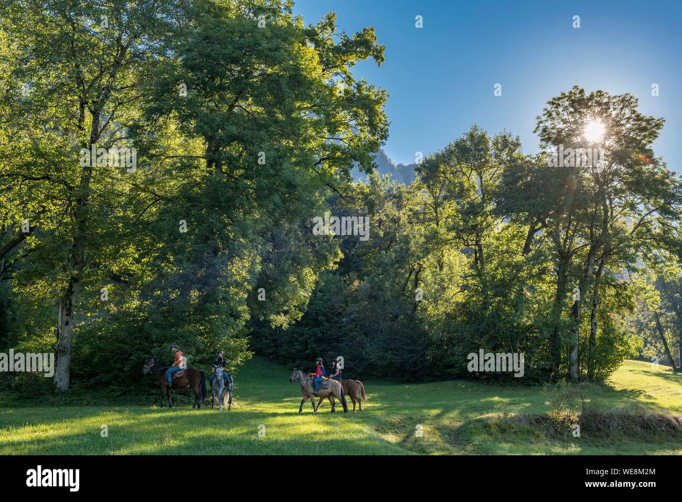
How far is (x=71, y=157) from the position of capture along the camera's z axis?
22.0 meters

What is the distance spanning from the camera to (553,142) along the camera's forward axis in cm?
3350

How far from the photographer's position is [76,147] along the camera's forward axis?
22.7 meters

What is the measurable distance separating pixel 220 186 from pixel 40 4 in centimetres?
1172

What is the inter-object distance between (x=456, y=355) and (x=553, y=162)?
1548 cm

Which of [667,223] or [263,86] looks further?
[667,223]

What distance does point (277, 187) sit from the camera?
22.1 m

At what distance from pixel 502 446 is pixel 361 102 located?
2262 centimetres

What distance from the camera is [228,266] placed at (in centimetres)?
2144

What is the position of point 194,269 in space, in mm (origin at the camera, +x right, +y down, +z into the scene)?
(-6381, 799, 20812)

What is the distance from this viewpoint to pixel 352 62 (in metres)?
32.4

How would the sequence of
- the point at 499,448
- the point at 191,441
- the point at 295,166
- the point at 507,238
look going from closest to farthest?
the point at 191,441
the point at 499,448
the point at 295,166
the point at 507,238

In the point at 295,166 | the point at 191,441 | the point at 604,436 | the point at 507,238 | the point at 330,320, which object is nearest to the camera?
the point at 191,441

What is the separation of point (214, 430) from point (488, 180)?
121ft

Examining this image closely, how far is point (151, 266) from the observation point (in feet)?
72.3

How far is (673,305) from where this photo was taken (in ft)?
224

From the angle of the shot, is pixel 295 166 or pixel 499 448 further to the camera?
pixel 295 166

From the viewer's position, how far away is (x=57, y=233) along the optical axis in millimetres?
21719

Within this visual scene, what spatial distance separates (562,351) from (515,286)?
5.37 m

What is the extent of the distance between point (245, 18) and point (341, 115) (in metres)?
8.92

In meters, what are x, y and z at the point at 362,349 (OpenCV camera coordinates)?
(2.05, 9.47, 46.16)

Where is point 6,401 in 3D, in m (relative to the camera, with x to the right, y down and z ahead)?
(-14.18, 6.36, 20.28)

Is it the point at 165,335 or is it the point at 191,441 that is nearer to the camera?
the point at 191,441
